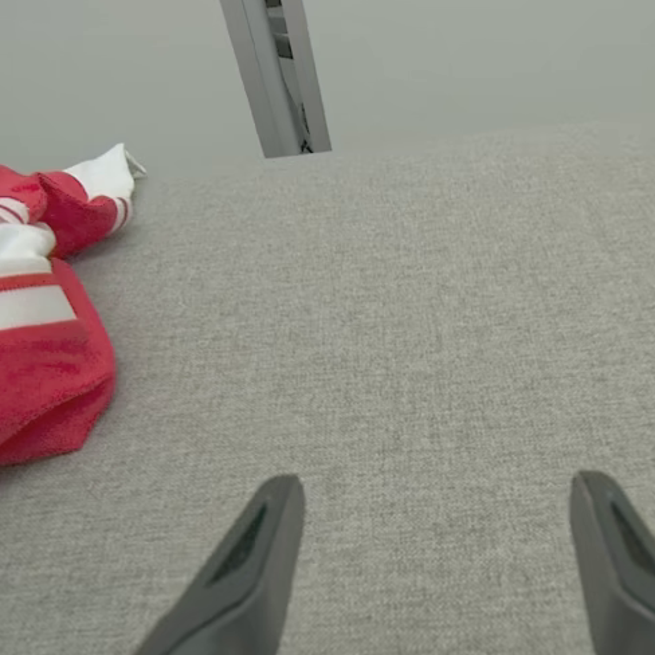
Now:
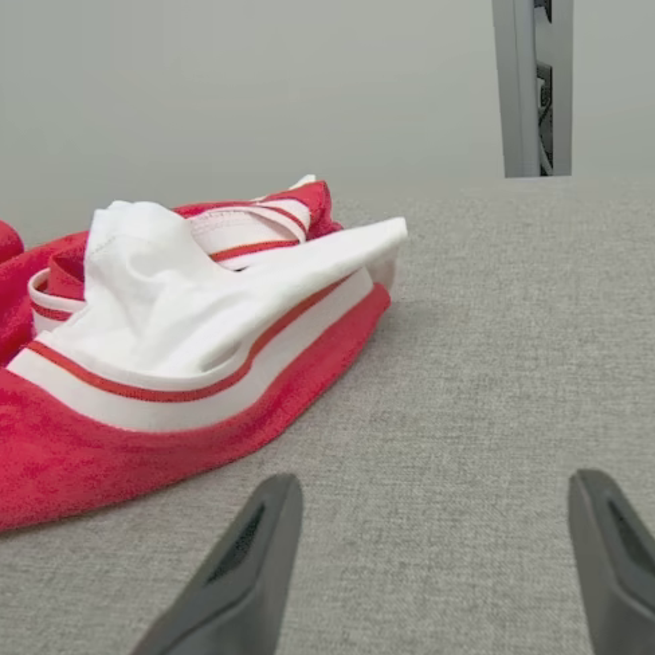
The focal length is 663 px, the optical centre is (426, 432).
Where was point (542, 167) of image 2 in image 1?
[303, 145]
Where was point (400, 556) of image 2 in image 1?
out of view
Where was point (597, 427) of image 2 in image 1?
[217, 397]
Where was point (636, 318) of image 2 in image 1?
[285, 287]
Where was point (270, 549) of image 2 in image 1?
on the gripper
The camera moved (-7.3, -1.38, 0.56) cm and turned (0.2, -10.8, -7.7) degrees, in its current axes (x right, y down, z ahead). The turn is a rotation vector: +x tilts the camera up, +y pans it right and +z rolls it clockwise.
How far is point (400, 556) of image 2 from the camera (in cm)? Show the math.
In image 1: out of view, so can't triangulate
Depth ≈ 17.3 cm
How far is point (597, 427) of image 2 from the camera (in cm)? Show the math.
In image 1: (217, 397)
Lens distortion: small
With the camera's turn undone = (217, 397) rotated by (-0.2, 10.8, 7.7) degrees = (354, 382)
Shift in x = 354 - 597 = -243 px
Pixels from centre = 354 - 426 = -72 px
Depth = (focal length * move right - pixels from centre * move ahead) / shift = (663 * (-7.3) - (-72) * 0.56) / (-243) = (-4839.9 - (-40.32)) / (-243) = -4799.58 / (-243) = 19.8 cm
